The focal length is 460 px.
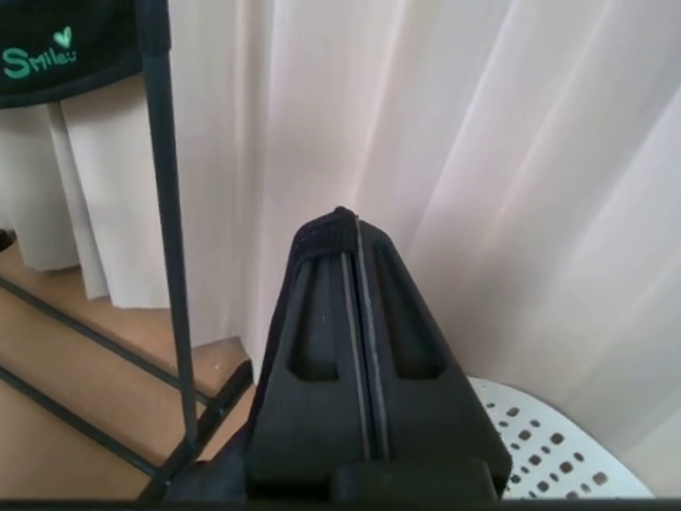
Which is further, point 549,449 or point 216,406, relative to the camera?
point 216,406

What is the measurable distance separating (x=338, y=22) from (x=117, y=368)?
2.611 ft

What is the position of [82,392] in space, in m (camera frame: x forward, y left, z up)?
(0.876, 0.508, -0.271)

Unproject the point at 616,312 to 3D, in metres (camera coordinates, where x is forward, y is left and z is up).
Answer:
(0.555, -0.324, -0.068)

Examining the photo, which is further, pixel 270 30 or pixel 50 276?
pixel 50 276

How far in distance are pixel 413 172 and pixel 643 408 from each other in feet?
1.365

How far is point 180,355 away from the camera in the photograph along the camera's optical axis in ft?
2.160

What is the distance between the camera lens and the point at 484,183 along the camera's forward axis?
1.775 feet

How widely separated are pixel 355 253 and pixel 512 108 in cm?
44.2

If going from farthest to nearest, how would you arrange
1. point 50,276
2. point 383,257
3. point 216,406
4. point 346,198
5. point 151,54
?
point 50,276
point 216,406
point 346,198
point 151,54
point 383,257

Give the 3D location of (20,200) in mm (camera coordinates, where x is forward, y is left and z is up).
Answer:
(925, 672, 115)

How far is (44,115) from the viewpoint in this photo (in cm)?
81.7

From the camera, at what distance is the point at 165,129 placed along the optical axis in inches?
16.81

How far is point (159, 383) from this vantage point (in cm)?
92.0

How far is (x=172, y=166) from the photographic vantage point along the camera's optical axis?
45.6cm

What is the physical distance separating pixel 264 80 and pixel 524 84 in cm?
28.3

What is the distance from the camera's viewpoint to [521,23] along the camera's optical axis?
421mm

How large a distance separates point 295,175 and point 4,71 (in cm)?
38.1

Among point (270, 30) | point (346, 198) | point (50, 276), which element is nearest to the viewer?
point (270, 30)

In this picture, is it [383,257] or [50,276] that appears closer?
[383,257]

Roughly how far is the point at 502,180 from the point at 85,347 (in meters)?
0.887

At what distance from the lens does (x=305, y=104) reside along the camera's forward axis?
0.563 metres

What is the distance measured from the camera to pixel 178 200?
48.5cm
